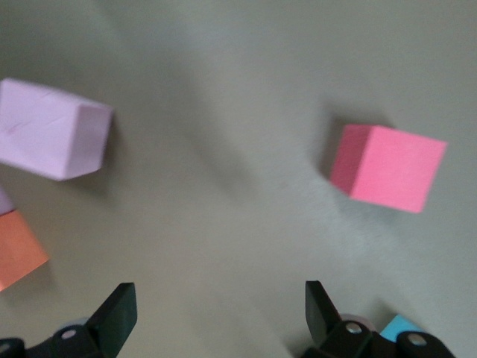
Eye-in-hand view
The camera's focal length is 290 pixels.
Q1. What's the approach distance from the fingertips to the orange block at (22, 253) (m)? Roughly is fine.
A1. 0.12

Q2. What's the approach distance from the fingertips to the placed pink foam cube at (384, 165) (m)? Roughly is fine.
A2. 0.07

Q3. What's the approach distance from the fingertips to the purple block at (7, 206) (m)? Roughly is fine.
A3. 0.13

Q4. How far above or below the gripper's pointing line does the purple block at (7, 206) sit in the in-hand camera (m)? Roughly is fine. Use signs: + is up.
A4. 0.02

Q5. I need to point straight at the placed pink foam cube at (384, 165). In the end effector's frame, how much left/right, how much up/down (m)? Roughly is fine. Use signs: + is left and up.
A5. [-0.12, 0.06]

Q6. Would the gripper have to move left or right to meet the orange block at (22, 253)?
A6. left

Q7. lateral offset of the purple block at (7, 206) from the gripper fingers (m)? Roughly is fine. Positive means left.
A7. 0.22

